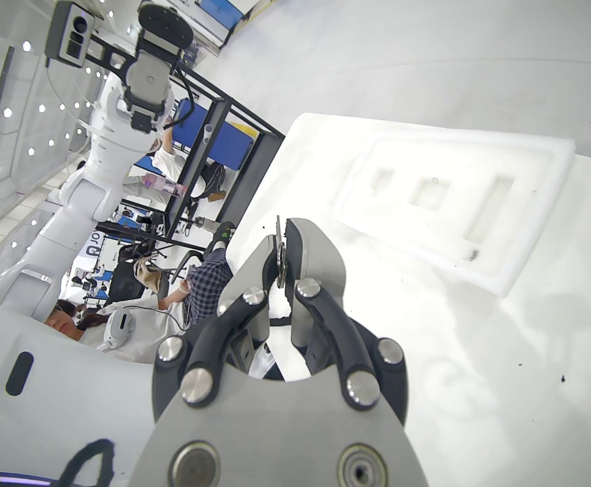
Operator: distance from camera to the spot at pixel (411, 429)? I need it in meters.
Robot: Maybe 0.294 meters.
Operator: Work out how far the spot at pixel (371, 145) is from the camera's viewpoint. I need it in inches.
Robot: That's 17.7 inches.
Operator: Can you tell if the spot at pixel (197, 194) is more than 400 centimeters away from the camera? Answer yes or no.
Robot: No.
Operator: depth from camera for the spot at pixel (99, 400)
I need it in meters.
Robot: Approximately 0.344 meters.
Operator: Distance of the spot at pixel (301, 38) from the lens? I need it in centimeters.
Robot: Its depth is about 218.9 centimeters.
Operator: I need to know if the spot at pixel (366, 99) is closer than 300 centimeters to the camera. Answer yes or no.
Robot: Yes.
